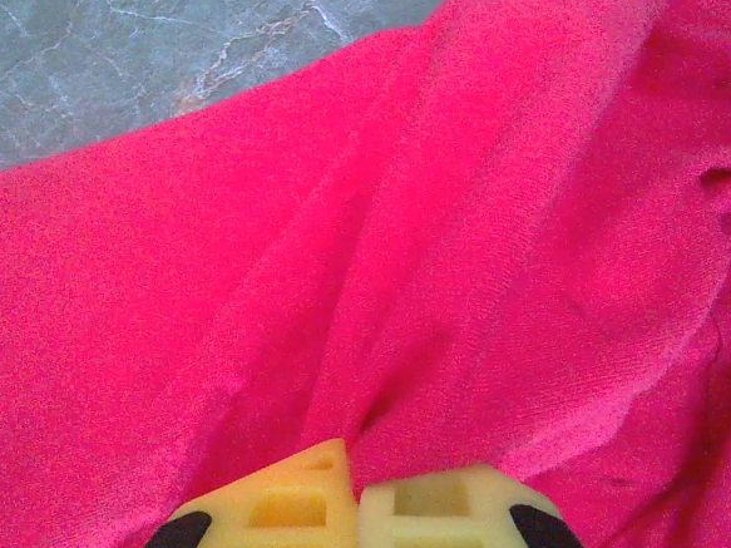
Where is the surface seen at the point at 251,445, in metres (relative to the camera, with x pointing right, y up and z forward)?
(-0.032, -0.048, 0.137)

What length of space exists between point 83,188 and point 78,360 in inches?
2.06

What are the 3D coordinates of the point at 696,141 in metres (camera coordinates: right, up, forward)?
(0.106, 0.043, 0.159)

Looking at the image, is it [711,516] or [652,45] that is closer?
[711,516]

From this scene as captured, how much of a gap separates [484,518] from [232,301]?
3.93 inches

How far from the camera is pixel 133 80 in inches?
6.65

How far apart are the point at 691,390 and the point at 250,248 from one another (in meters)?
0.15

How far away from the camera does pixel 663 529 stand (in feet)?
0.49

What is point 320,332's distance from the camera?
14.1cm

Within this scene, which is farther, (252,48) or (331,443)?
(252,48)

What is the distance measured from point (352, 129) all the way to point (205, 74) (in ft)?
0.20

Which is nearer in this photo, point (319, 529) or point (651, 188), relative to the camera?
point (319, 529)

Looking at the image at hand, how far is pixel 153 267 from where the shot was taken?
0.486 feet

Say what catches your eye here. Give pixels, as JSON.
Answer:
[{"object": "t-shirt", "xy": [487, 245]}]

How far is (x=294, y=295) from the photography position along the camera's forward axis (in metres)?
0.14

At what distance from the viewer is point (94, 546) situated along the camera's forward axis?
0.12 m

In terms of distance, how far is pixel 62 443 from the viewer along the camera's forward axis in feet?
0.44

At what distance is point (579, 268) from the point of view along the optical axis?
137mm
